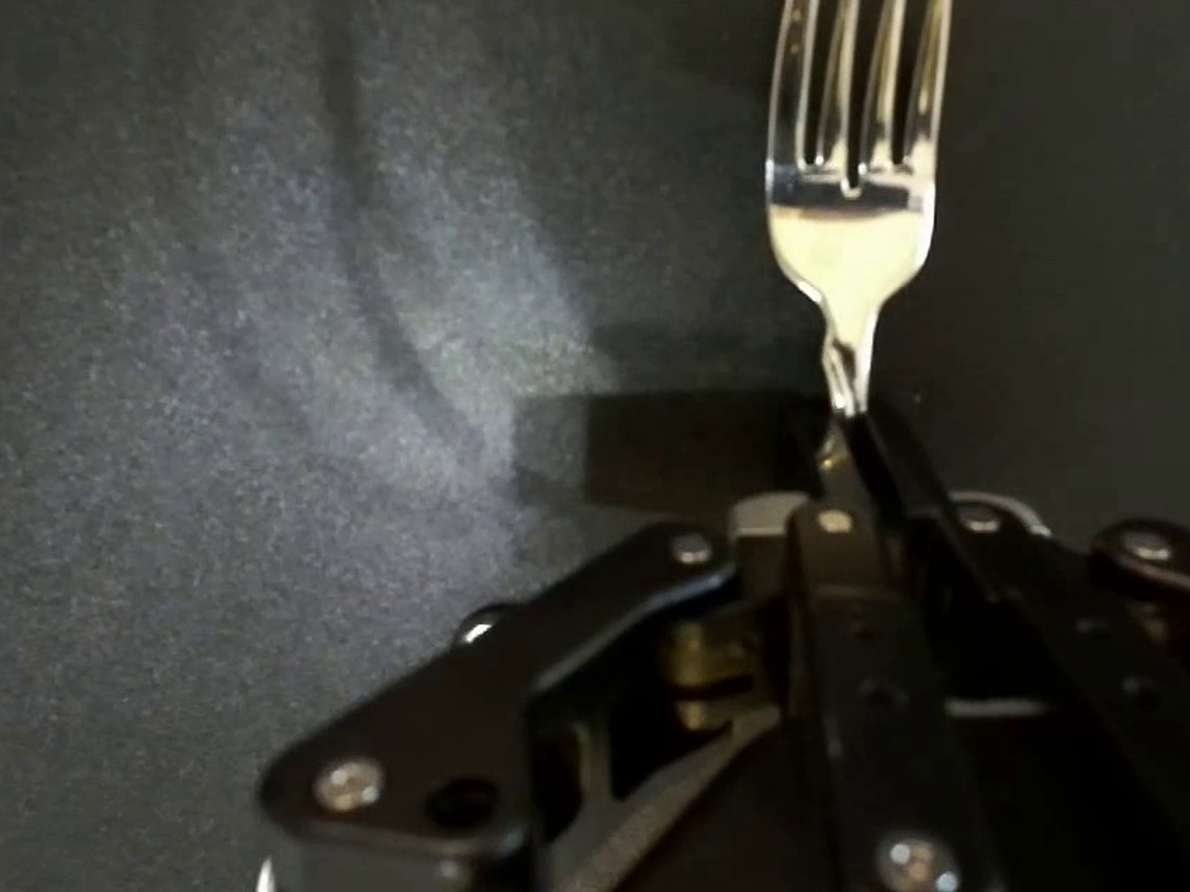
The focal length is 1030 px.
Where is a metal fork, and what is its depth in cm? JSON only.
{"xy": [853, 193], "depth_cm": 16.4}
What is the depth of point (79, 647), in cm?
18.0
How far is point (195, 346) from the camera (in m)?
0.17
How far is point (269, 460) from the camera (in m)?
0.17
